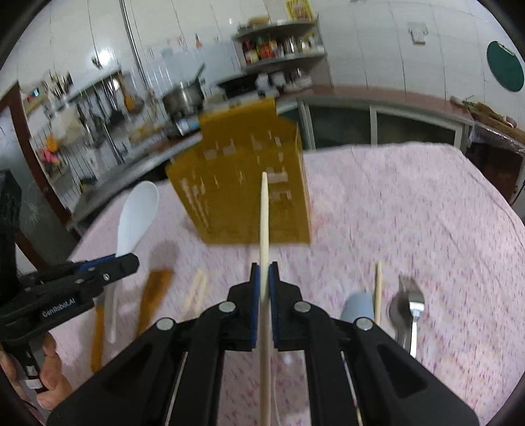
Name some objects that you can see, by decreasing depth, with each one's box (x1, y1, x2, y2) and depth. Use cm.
1. spice jar: [242, 41, 259, 64], 129.9 cm
2. spice jar: [257, 37, 275, 60], 125.4 cm
3. metal cooking pot: [162, 64, 205, 117], 92.2 cm
4. brown utensil holder box: [166, 99, 310, 244], 21.2 cm
5. metal fork: [405, 277, 425, 358], 14.4 cm
6. metal spoon: [389, 291, 412, 352], 14.1 cm

